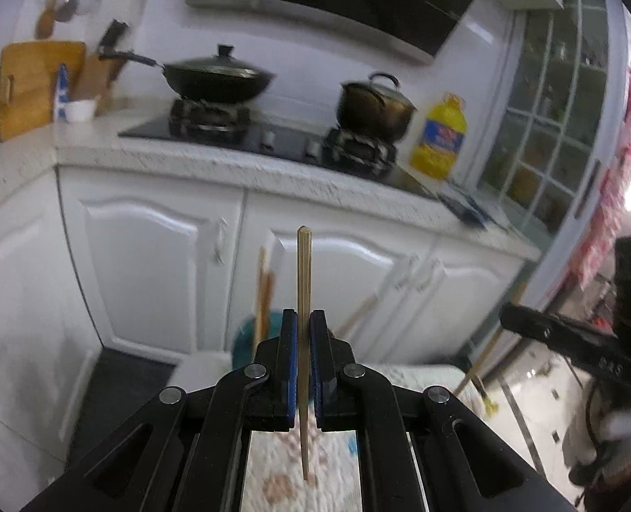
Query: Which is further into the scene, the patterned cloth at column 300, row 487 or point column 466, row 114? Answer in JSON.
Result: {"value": "point column 466, row 114"}
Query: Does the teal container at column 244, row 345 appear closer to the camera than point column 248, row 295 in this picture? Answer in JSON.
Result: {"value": true}
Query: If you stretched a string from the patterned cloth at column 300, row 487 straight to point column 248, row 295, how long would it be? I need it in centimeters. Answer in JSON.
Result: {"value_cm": 45.6}
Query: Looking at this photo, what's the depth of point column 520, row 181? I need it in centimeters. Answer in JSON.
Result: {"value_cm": 82.2}
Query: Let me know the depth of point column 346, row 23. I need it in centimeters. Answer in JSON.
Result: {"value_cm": 65.9}
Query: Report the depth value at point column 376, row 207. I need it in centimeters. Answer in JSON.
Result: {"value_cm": 51.8}
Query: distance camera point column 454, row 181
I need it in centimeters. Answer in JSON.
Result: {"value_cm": 113.2}
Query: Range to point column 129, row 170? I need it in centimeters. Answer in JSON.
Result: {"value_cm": 41.7}
